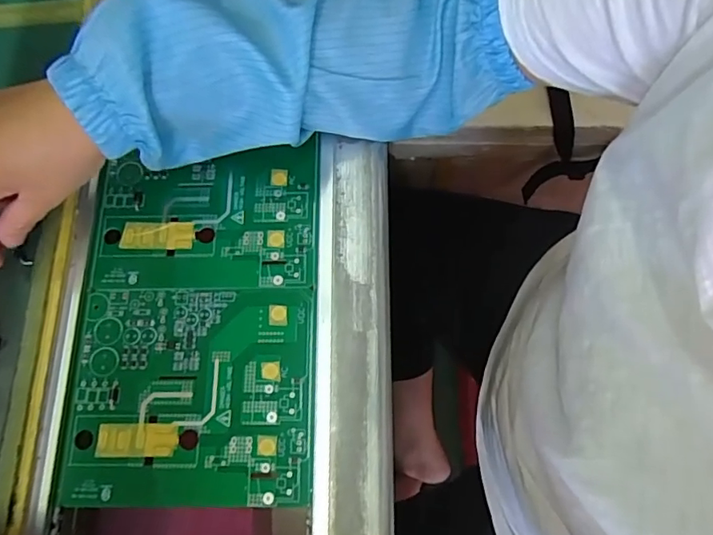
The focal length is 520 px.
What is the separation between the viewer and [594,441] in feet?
0.81

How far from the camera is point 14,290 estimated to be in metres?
0.37

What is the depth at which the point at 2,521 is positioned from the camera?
0.32 meters

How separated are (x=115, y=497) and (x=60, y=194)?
0.20 m

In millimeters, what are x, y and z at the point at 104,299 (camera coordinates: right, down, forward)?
(-180, 23, 372)

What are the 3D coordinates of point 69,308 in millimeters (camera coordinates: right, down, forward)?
(-202, 29, 365)

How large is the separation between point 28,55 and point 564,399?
50.7 cm

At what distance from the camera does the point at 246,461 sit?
13.08 inches

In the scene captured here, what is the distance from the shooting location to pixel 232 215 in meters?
0.39

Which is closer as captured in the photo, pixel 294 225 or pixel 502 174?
pixel 294 225

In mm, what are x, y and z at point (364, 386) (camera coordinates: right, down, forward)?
(5, 75, 328)

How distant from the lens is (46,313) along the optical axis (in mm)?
356

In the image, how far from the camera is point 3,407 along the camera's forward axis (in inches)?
13.35

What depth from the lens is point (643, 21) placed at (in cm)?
25.4

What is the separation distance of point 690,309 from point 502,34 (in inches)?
7.59

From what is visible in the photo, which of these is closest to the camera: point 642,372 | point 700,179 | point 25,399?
point 700,179

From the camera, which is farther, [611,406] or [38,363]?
[38,363]

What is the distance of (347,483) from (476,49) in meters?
0.28

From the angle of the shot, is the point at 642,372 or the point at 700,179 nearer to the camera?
the point at 700,179

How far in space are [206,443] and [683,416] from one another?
0.880ft

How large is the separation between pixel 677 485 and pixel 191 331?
29.0 centimetres

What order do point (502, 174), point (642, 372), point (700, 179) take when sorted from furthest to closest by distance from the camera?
point (502, 174), point (642, 372), point (700, 179)

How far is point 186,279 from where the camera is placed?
372mm
